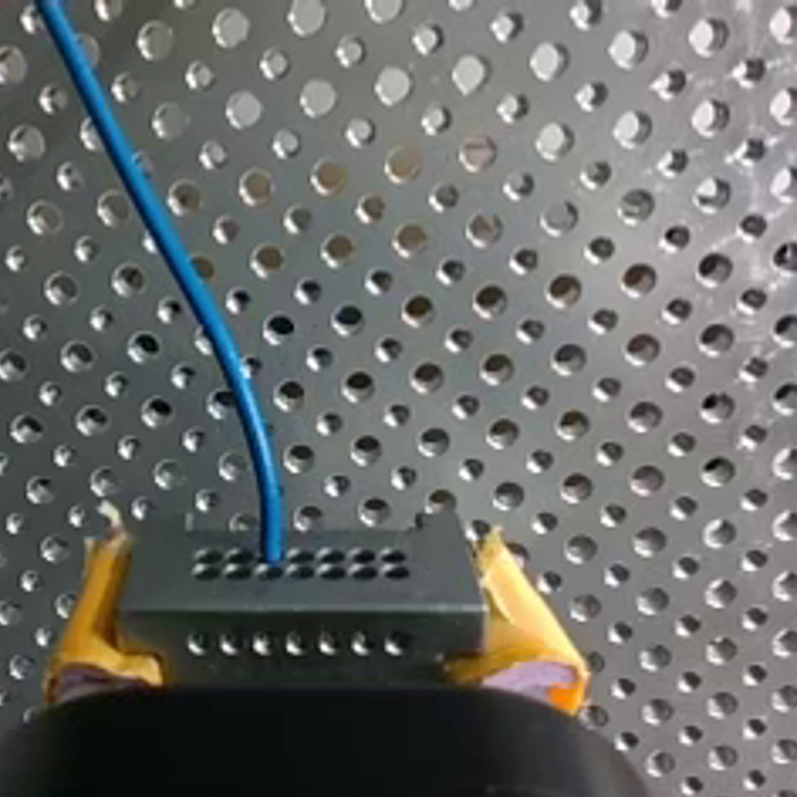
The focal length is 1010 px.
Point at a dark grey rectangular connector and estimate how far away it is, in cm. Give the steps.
Pixel: (352, 616)
Endpoints: (122, 606), (480, 598)
Size in pixels = √((480 - 122)² + (606 - 598)²) = 358 px
True size ≈ 4.2 cm
Distance from the camera = focal length · true size / size in pixels = 1010 · 4.2 / 358 = 11.8 cm
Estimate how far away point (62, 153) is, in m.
0.278
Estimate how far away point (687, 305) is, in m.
0.286
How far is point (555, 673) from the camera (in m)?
0.119
